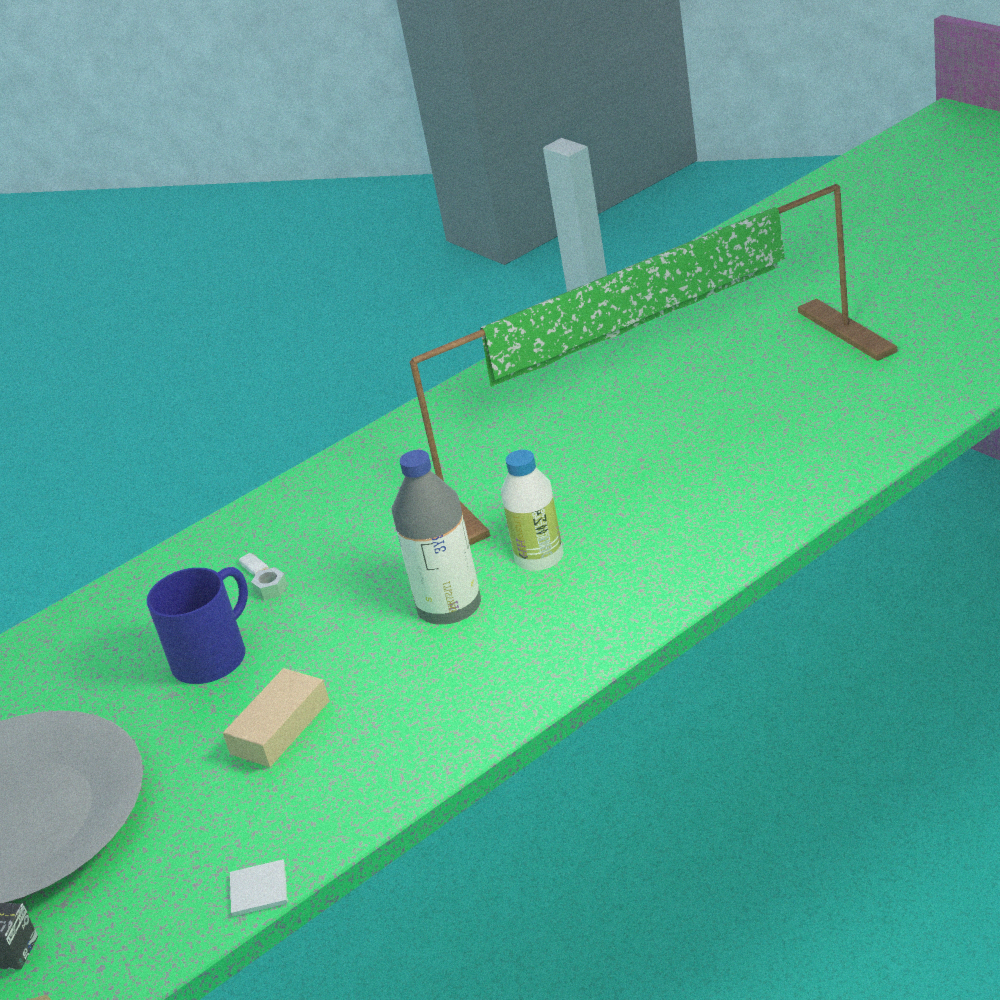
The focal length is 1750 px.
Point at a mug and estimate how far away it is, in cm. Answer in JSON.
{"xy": [202, 631], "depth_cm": 177.1}
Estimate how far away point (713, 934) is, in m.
2.231
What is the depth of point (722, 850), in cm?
234.3
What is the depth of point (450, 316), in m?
3.686
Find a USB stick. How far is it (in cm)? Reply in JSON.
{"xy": [252, 564], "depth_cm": 195.0}
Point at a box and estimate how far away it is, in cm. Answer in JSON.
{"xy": [276, 717], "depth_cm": 169.6}
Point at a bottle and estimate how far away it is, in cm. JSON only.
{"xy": [530, 513], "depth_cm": 182.4}
